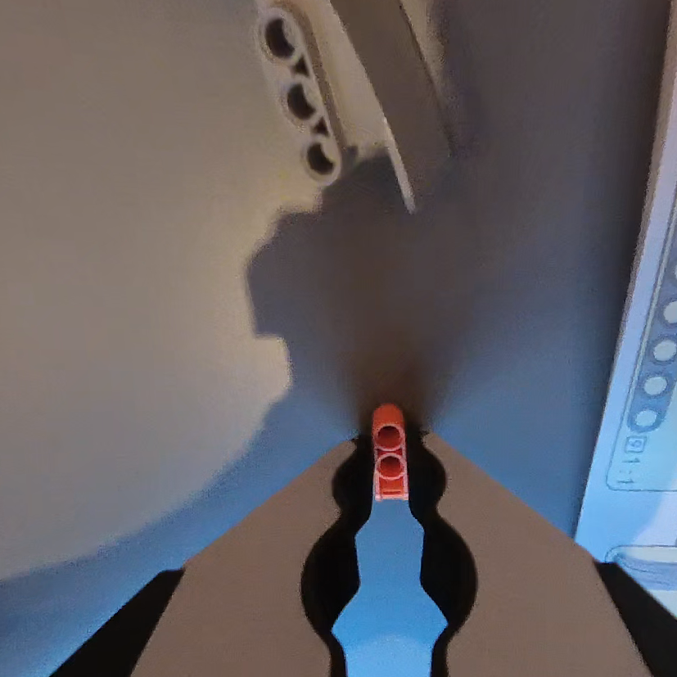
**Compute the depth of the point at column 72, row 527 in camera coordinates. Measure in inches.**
approximately 6.7 inches

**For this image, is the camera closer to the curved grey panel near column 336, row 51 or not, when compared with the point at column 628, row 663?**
no

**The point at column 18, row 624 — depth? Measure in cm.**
approximately 18.4 centimeters

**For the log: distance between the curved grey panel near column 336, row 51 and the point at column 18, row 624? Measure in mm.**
approximately 171 millimeters

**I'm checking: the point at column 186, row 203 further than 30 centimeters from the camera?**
no

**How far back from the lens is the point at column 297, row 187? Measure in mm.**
approximately 137 millimeters

